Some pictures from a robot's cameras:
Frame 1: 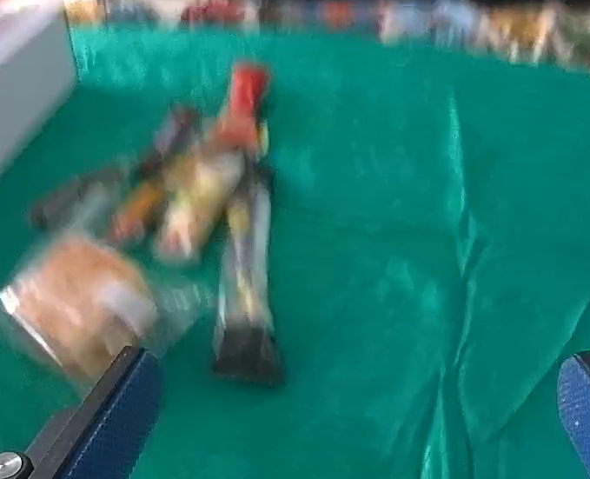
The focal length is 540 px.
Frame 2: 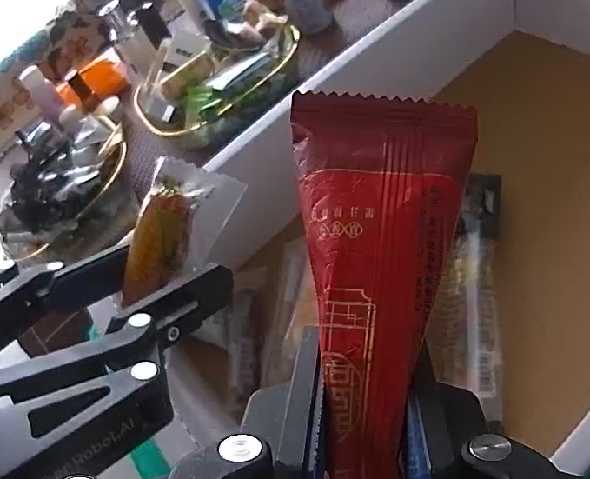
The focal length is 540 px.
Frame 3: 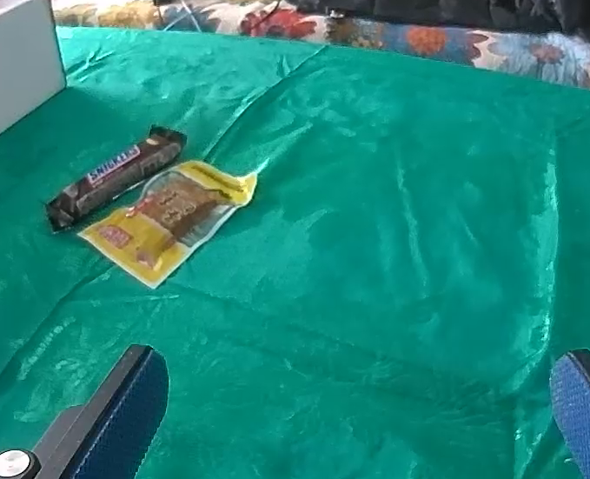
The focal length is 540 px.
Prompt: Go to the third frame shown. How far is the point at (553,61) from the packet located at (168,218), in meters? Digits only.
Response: 0.622

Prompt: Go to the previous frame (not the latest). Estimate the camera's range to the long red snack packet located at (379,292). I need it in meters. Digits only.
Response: 0.096

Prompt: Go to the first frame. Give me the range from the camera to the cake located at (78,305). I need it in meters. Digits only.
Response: 0.299

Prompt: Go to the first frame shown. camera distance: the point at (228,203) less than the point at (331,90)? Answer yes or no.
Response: Yes

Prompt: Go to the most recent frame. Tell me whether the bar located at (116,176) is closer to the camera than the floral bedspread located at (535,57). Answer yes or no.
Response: Yes

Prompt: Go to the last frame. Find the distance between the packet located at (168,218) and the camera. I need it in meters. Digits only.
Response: 0.300

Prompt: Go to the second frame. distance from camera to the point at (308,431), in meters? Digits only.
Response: 0.086

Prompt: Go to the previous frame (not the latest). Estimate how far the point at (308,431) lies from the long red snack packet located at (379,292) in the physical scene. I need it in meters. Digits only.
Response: 0.028

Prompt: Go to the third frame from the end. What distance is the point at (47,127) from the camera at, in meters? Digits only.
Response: 0.522

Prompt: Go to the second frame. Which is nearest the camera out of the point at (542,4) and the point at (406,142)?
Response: point at (406,142)

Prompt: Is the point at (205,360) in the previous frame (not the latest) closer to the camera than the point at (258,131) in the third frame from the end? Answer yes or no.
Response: Yes

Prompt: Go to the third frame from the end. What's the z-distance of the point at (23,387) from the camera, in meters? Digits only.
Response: 0.308

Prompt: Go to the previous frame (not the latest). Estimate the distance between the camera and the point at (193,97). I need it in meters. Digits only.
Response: 0.674

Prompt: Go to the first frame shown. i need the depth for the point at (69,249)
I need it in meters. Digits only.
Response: 0.332

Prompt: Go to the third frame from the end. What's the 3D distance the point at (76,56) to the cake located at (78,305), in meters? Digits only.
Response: 0.466

